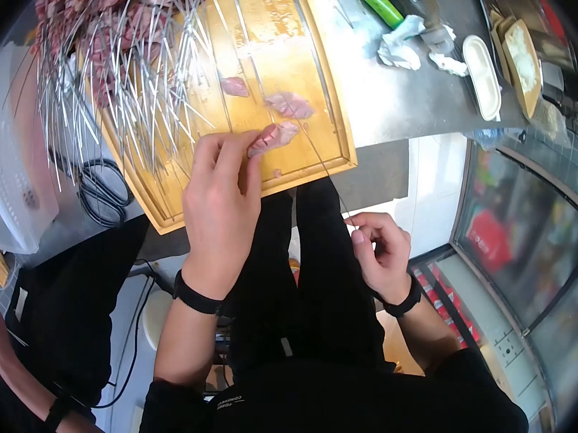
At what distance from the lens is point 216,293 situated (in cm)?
20.1

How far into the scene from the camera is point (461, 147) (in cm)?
111.4

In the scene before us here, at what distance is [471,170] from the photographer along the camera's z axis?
1.138 metres

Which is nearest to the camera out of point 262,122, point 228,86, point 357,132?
point 228,86

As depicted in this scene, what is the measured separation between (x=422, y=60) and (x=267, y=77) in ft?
0.694

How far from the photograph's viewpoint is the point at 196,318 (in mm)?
200

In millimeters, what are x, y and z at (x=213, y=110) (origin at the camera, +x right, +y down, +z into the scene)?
(-77, -108, 199)

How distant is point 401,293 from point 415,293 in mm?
26

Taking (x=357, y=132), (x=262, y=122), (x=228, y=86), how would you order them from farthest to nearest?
(x=357, y=132)
(x=262, y=122)
(x=228, y=86)

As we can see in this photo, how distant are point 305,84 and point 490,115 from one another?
32.6cm

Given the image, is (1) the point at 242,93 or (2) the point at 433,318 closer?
(1) the point at 242,93

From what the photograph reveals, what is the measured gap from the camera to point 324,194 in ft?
2.341

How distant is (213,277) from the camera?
7.69 inches

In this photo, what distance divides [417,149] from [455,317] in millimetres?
1258

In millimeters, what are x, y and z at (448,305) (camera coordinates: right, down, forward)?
(1223, 676, 1276)

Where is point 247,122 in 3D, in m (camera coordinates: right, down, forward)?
(-0.043, -0.098, 0.214)

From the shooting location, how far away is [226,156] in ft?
0.564

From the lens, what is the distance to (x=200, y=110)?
0.195 meters

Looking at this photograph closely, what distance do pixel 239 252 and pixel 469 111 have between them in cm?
40.9

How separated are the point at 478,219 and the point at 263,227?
1.602 meters

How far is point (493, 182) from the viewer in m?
0.987

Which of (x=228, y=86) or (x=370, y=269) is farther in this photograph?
(x=370, y=269)

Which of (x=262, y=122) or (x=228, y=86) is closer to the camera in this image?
(x=228, y=86)
